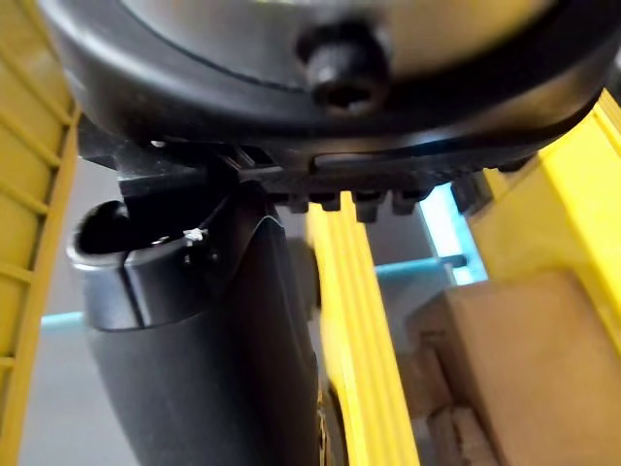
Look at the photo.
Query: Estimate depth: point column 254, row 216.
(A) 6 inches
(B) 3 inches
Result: B
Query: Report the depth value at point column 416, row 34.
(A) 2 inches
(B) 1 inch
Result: A
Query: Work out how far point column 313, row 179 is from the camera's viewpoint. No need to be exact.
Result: 3 inches
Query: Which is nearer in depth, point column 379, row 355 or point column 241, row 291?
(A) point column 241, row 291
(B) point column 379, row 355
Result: A
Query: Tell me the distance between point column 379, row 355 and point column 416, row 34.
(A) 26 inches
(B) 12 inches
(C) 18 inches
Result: B
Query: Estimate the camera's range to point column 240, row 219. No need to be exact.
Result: 3 inches
